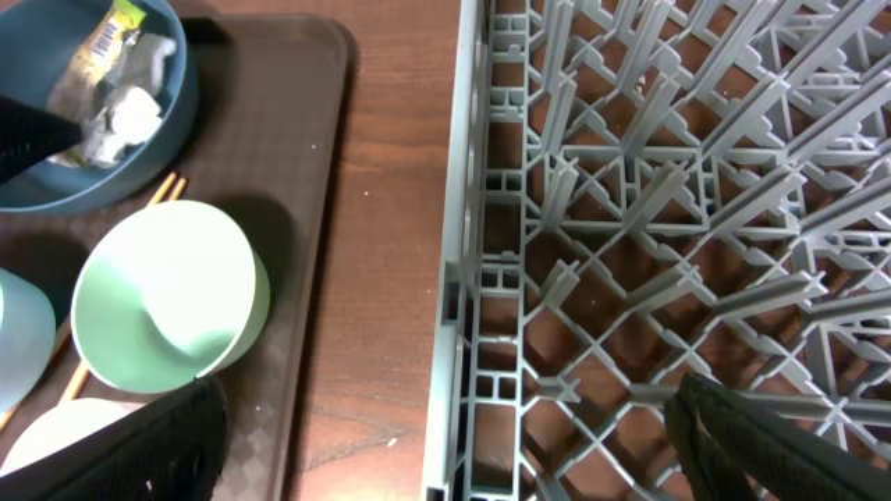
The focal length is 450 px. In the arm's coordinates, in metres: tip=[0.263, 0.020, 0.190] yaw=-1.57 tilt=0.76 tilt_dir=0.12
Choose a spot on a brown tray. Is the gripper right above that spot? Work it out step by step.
Brown tray: at (255, 159)
Going straight down, the gripper lands at: (476, 407)
Error right in the picture ≈ -0.173 m
Error up in the picture ≈ 0.183 m
Picture right, in the arm's axes = (cos(yaw), sin(yaw)) = (cos(-1.57), sin(-1.57)) = (0.001, -1.000)
Picture up, in the arm's axes = (-sin(yaw), cos(yaw)) = (1.000, 0.001)
Move = error right × picture right + error up × picture up = -0.173 × (0.001, -1.000) + 0.183 × (1.000, 0.001) = (0.183, 0.173) m
Target = tip + move = (0.263, 0.020) + (0.183, 0.173) = (0.446, 0.193) m
Distance to move = √(0.183² + 0.173²) = 0.252 m
Lined up (within 0.02 m)? 0.252 ≥ 0.02, so no
